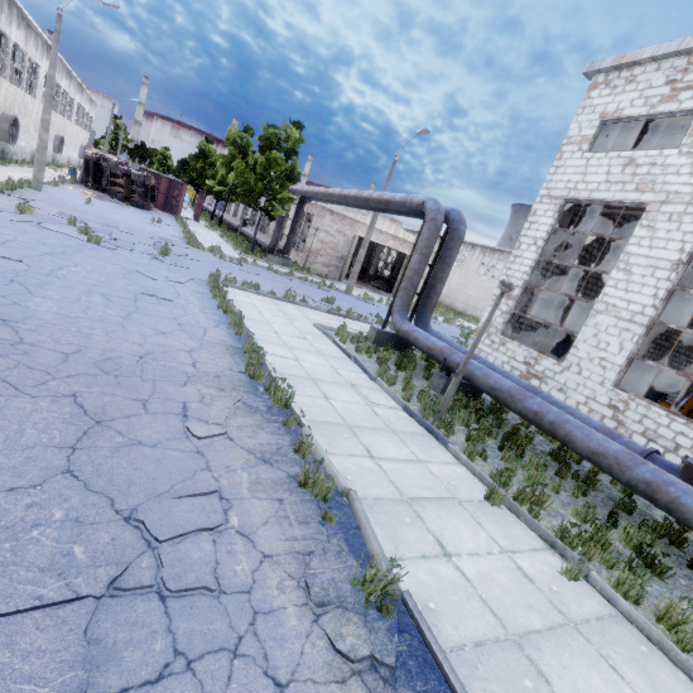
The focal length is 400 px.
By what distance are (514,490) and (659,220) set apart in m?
9.52

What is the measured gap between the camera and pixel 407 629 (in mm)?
3570

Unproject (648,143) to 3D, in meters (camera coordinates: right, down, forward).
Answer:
(11.58, -7.79, 16.31)

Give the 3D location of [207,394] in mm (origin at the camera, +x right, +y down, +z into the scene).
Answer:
(-2277, 796, 6480)

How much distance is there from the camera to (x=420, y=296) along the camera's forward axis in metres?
15.1

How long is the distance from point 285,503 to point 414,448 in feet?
11.0

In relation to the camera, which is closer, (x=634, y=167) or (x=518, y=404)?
(x=518, y=404)

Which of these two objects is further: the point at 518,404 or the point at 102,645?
the point at 518,404

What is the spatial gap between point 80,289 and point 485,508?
9533 millimetres

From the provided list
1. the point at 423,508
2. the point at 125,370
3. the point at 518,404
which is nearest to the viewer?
the point at 423,508

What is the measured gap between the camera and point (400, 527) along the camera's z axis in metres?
4.97

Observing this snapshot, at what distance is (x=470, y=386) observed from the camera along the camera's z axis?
462 inches

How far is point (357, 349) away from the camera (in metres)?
12.6

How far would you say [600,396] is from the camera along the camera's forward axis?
12.0 meters

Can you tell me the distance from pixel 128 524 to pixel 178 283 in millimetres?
10811

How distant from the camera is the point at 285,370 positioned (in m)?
8.87

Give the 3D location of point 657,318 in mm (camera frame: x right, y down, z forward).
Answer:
(8477, -728, 11412)

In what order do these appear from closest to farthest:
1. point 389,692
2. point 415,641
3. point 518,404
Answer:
point 389,692 < point 415,641 < point 518,404

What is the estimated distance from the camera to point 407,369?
12.8m

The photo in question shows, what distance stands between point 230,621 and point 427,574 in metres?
2.23

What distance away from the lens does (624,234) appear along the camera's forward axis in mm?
17646

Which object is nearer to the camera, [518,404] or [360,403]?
[360,403]

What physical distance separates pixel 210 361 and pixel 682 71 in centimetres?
1524
